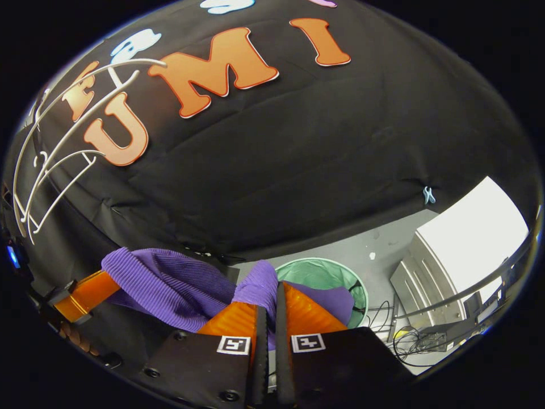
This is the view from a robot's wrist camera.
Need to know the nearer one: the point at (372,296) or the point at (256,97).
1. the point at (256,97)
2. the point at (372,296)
1.
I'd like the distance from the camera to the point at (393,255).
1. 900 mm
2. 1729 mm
1.
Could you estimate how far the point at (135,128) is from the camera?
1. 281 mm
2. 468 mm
2.
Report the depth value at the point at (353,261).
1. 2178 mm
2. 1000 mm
2.
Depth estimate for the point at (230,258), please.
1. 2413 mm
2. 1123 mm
2.
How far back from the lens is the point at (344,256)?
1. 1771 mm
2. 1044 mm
2.
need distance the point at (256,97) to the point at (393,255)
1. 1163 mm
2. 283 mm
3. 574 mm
1.
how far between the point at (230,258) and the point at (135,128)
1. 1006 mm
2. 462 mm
1.
